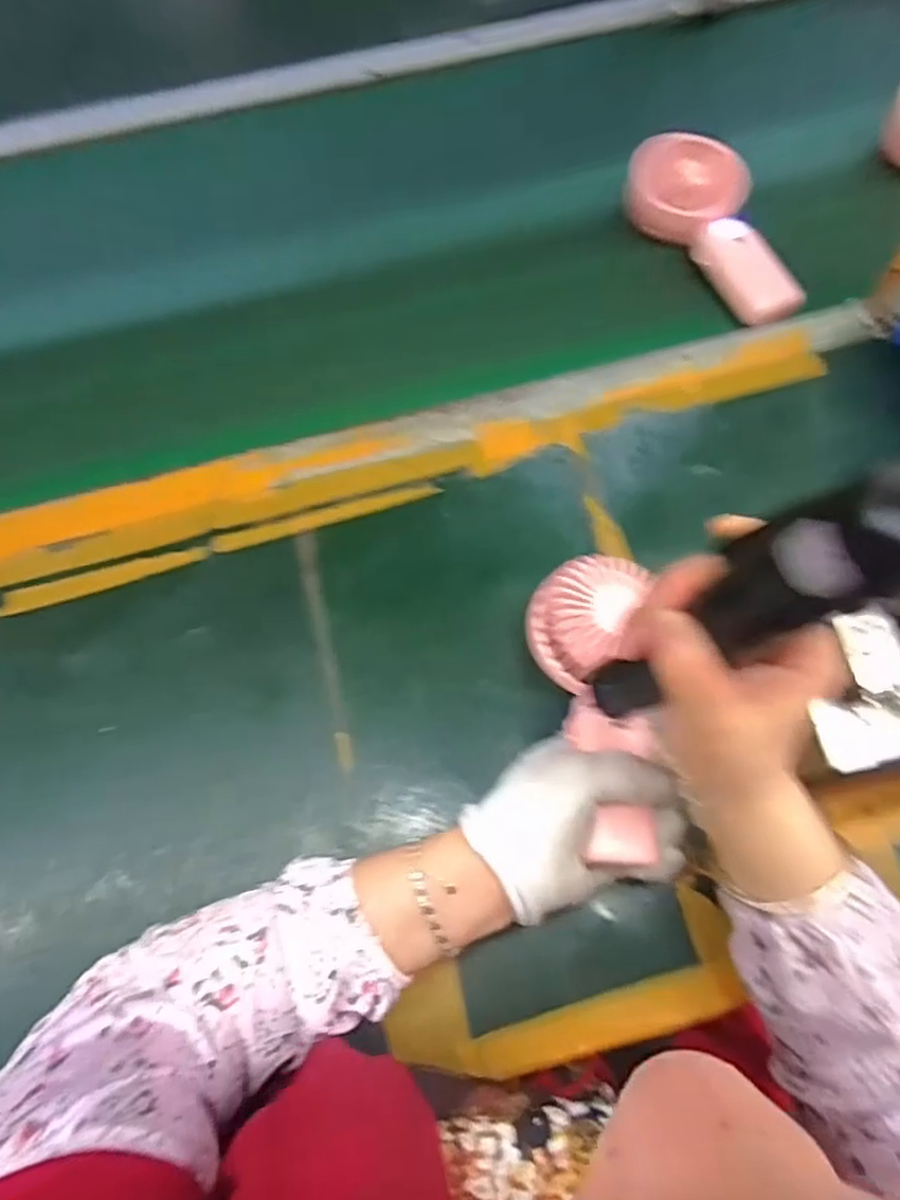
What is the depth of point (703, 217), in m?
0.531
